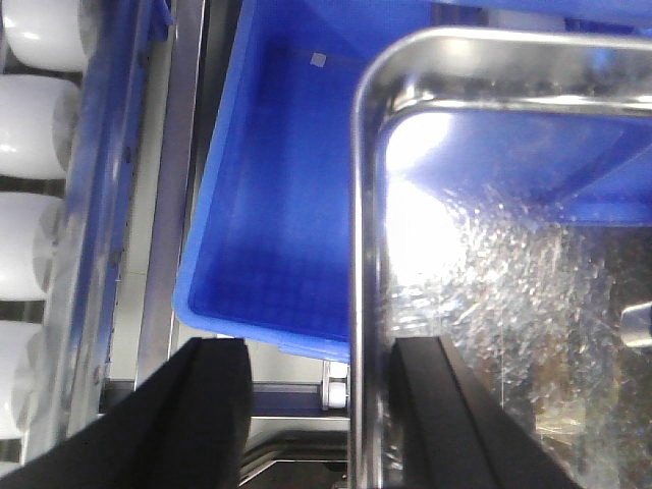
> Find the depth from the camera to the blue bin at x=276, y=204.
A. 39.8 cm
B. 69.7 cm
B
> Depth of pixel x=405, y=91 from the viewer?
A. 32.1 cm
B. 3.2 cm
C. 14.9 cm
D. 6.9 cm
C
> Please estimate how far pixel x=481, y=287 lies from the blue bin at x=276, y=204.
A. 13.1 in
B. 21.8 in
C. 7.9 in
B
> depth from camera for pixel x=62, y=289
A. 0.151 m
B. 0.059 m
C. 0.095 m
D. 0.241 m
A
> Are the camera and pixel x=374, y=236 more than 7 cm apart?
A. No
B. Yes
B
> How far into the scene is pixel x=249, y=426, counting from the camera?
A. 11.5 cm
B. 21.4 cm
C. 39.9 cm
A
